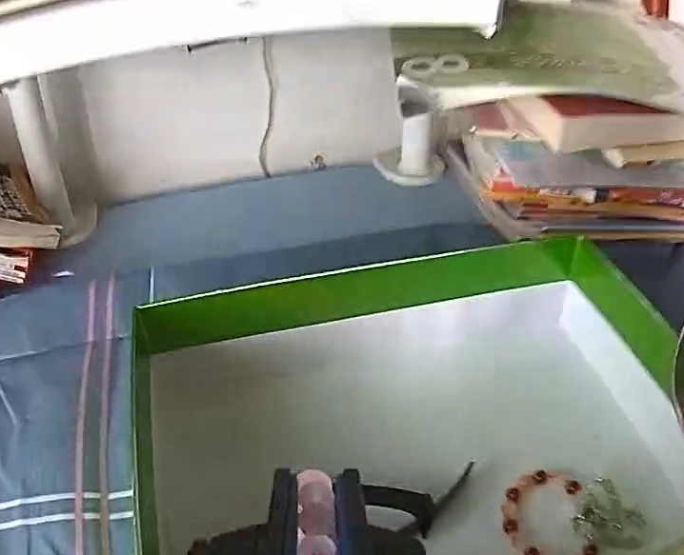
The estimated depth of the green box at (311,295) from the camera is 12.6 inches.
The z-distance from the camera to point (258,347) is 13.1 inches.
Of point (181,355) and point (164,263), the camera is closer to point (181,355).
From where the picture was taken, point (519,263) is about 13.8 inches away.
